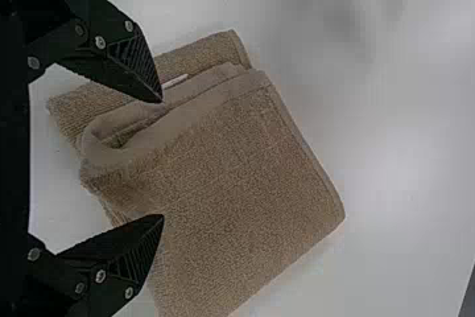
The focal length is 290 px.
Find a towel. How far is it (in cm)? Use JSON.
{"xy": [230, 177], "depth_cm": 24.7}
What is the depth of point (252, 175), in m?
0.254
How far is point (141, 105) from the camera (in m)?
0.227
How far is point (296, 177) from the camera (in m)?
0.265
